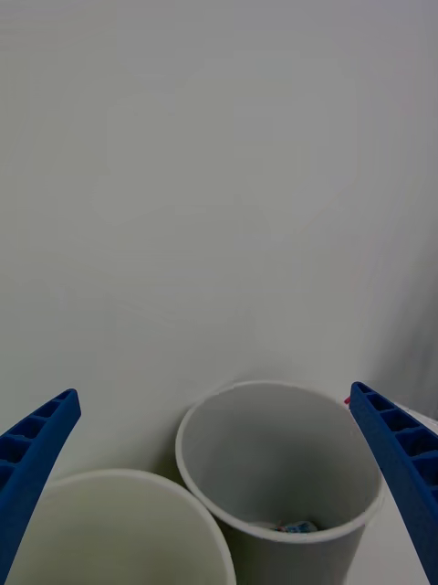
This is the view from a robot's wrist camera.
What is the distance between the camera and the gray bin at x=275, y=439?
~46.6 cm
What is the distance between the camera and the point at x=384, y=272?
~63.4 cm
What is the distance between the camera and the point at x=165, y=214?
~31.8 cm
